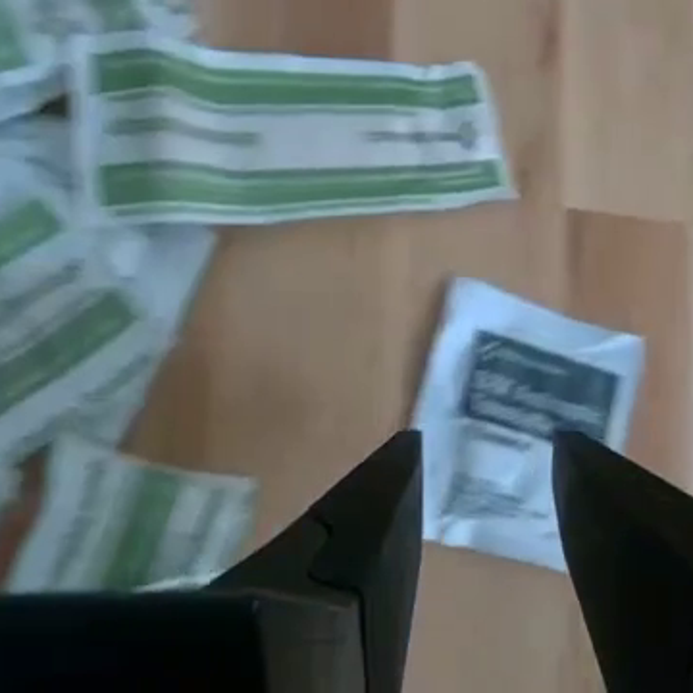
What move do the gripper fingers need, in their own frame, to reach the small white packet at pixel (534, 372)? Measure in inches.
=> 0.4 inches to the right, 0.0 inches up, 1.4 inches forward
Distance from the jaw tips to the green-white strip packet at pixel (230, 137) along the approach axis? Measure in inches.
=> 1.1 inches
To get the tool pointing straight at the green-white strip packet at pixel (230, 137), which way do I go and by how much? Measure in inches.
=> 2.0 inches to the left, 2.0 inches up
